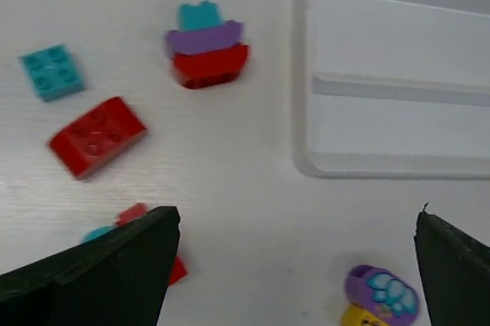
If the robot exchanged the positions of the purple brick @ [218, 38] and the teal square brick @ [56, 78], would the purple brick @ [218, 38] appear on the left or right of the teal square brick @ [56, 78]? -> left
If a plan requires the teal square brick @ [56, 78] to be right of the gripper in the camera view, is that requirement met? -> no
